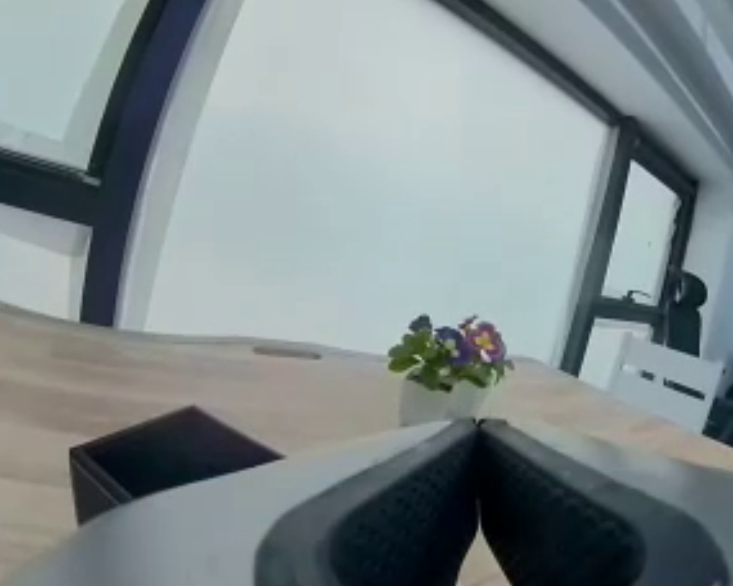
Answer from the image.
- nearer item, the spot at pixel column 345, row 219 vs the spot at pixel column 731, row 466: The spot at pixel column 731, row 466
- depth of the spot at pixel column 610, row 150: 1365 millimeters
- the spot at pixel column 703, row 11 distance from viewpoint: 731 millimeters
- the spot at pixel column 387, row 93 depth from viewpoint: 1006 millimeters
- the spot at pixel column 610, row 505 depth: 56 millimeters
- sensor-to-spot at pixel column 461, row 307 distance: 1293 millimeters
